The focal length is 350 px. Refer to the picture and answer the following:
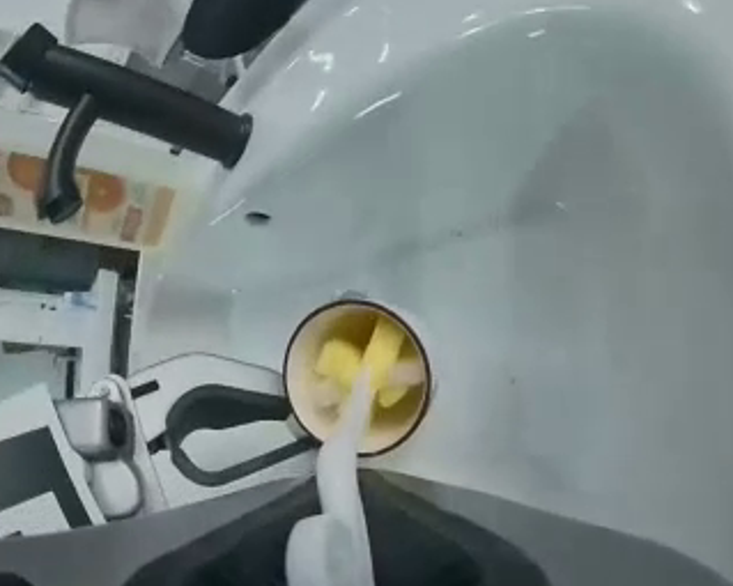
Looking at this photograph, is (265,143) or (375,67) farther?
(265,143)

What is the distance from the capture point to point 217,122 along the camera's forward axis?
0.230 meters

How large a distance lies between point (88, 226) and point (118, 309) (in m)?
0.761

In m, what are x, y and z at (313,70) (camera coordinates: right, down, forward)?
(-0.033, -0.145, 0.202)

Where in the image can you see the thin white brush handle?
(332,525)

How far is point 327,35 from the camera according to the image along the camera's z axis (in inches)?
7.60

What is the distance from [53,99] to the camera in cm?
16.0

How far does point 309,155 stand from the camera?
21.0 cm

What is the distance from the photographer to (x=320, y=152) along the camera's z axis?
20.7 centimetres

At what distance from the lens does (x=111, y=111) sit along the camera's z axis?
0.601 ft

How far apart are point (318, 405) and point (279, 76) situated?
22.9cm

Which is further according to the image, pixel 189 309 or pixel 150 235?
pixel 189 309

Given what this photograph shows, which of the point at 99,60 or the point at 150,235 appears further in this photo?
the point at 150,235

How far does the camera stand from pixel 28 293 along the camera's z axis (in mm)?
1231

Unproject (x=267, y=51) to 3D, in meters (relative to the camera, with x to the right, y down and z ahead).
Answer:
(-0.073, -0.184, 0.227)

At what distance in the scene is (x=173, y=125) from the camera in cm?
21.3

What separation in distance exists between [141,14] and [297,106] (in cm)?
162.0

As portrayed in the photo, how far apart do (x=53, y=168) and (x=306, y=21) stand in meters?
0.187
